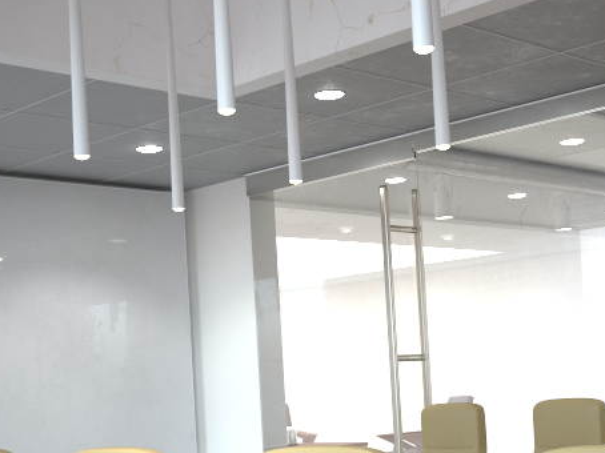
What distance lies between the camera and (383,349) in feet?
31.3

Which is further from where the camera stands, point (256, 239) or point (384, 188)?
point (256, 239)

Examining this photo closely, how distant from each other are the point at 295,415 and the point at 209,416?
120cm

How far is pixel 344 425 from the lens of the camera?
9.78 meters

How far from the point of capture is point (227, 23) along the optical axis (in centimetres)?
469

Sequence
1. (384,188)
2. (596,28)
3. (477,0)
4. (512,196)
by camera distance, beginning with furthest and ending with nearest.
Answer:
(384,188), (512,196), (596,28), (477,0)

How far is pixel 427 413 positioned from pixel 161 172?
4.41 meters

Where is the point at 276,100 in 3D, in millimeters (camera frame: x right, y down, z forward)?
(-175, -849, 8157)

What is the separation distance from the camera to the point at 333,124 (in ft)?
29.5

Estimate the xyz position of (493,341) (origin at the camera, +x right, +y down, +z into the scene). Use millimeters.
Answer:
(1425, 858, 8741)

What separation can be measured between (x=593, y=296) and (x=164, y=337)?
4.33 meters

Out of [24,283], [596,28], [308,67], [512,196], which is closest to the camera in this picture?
[596,28]

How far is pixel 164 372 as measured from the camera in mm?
10851

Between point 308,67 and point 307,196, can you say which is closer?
point 308,67

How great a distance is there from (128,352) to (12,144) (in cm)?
241

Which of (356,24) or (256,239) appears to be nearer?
(356,24)

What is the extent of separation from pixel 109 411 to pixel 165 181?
2162 mm

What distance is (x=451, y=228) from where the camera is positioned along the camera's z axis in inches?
358

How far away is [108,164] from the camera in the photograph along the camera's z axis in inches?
395

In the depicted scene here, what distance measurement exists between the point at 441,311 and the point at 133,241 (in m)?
3.17

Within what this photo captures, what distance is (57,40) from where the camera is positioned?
6.95m

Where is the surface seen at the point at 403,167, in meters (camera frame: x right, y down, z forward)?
(0.80, -0.47, 9.49)

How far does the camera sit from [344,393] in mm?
9808
